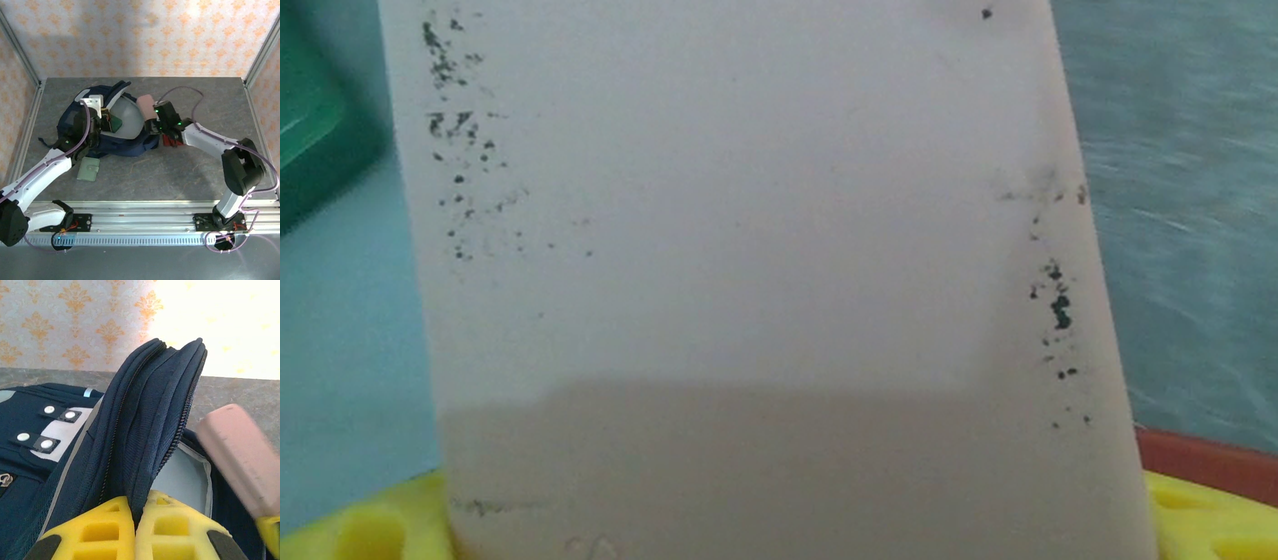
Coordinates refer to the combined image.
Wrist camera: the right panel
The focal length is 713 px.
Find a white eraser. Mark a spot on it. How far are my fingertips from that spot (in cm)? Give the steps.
Where the fingertips would meet: at (839, 497), depth ≈ 9.3 cm
White eraser: at (756, 164), depth ≈ 6.6 cm
Ahead = object depth - fingertip depth = 6.6 - 9.3 = -2.7 cm
Right of the fingertips ≈ -0.8 cm
Down from the fingertips ≈ -4.1 cm
Straight-line distance = √(ahead² + right² + down²) = √((-2.7)² + (-0.8)² + (-4.1)²) = 5.0 cm
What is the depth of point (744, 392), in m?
0.07
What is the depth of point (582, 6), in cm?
6.8
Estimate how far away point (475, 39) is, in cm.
6.8
